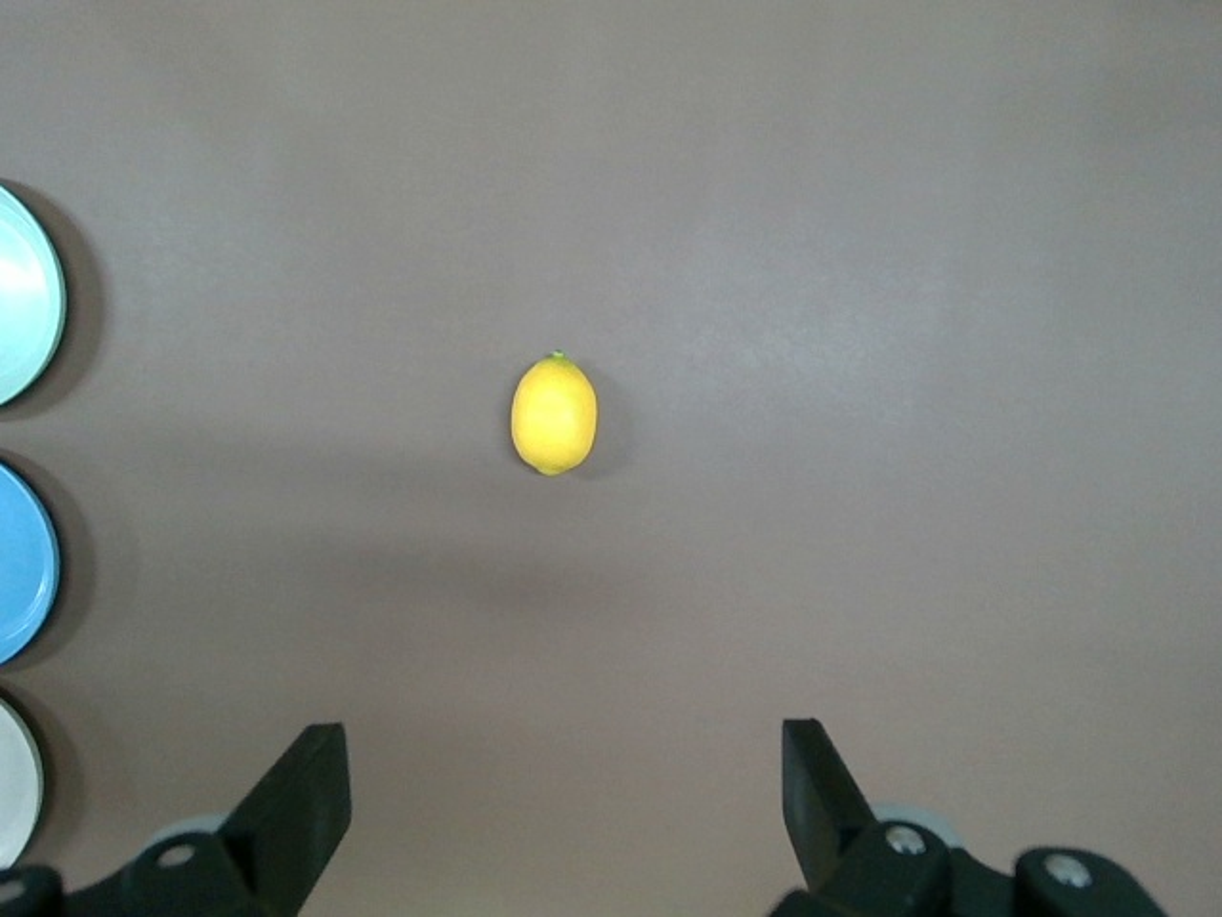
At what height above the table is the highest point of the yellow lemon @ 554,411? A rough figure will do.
Roughly 6 cm
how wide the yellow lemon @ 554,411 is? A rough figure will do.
Roughly 6 cm
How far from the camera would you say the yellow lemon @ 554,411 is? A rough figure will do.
Roughly 53 cm
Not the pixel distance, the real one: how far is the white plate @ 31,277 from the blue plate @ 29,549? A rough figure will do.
Roughly 22 cm
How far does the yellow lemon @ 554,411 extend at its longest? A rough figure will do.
Roughly 9 cm
